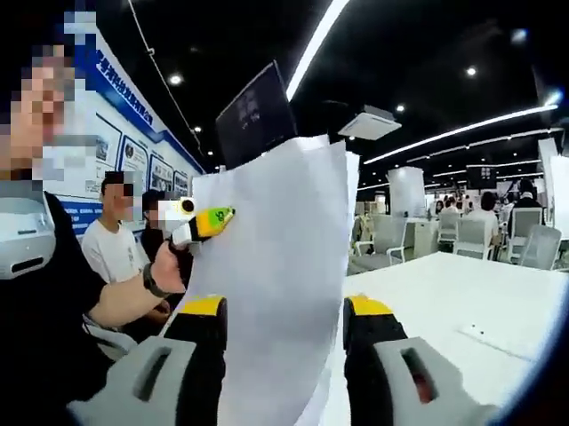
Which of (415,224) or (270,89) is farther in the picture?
(415,224)

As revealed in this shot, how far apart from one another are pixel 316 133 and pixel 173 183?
3.226 metres

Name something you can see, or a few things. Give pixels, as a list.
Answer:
- separate loose sheet (501, 337)

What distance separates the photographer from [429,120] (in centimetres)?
258.2

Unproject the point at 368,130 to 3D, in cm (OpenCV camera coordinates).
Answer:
(153.9, -158.8, 295.5)

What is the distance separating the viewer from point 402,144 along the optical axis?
3.845 m

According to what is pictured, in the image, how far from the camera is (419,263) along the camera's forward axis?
65.8cm

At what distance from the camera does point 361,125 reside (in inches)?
111.34

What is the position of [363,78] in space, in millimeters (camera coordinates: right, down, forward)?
(1132, -1996, 2000)

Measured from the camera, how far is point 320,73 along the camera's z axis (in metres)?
2.028

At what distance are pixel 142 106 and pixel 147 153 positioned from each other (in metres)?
0.700

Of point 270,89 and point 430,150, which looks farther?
point 430,150

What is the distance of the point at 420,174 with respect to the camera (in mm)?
5514

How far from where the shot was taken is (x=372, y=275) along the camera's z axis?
1.999 ft

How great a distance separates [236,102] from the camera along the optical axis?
2.646 feet

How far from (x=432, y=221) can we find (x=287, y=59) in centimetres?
341.8

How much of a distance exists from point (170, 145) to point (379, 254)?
3.876 metres

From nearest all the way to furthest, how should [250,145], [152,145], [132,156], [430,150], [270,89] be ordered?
[270,89]
[250,145]
[132,156]
[152,145]
[430,150]
